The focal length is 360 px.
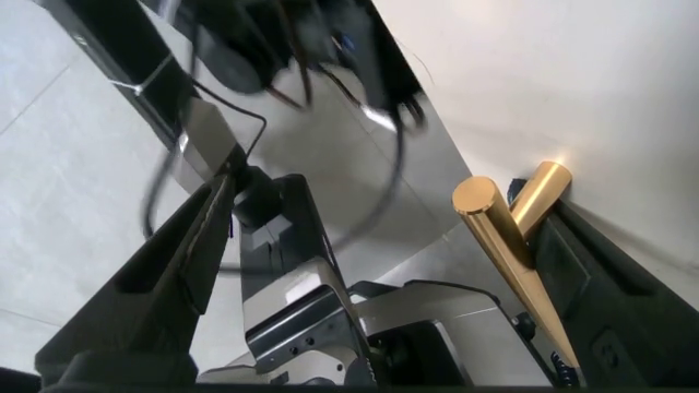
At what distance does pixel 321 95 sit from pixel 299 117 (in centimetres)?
5.5

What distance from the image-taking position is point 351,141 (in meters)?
0.67

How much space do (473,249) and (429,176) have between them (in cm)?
22.2

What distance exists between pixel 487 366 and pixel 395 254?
1.414 feet

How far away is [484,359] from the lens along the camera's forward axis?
505mm

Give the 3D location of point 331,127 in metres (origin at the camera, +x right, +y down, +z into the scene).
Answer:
(-0.028, -0.123, 0.643)

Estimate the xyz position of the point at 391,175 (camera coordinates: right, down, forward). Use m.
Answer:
(0.093, -0.043, 0.753)

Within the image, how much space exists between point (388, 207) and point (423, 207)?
0.09 meters

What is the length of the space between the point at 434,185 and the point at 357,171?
186 millimetres

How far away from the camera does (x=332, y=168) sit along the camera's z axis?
712mm

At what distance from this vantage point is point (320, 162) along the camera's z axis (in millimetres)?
696

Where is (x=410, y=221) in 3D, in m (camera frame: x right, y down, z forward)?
(0.150, 0.061, 0.853)

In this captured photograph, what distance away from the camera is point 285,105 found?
2.046 feet

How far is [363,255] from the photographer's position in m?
0.90

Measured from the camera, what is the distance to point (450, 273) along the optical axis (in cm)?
84.6

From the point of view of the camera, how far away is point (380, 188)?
775 millimetres

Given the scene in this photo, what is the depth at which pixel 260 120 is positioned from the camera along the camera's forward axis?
634mm
